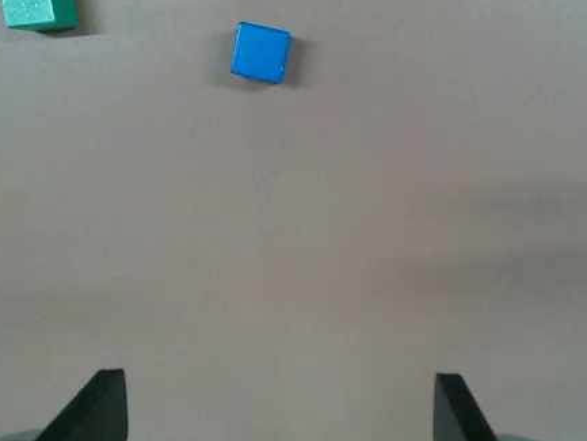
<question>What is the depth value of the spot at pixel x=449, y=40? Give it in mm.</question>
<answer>528 mm</answer>
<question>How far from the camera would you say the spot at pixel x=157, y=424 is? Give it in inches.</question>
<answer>26 in</answer>
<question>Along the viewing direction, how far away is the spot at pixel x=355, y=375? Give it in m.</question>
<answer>0.64 m</answer>
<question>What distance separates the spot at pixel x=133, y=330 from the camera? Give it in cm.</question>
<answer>63 cm</answer>
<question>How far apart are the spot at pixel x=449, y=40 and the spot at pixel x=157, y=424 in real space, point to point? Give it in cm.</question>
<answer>57 cm</answer>
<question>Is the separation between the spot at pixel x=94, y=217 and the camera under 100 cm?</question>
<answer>Yes</answer>
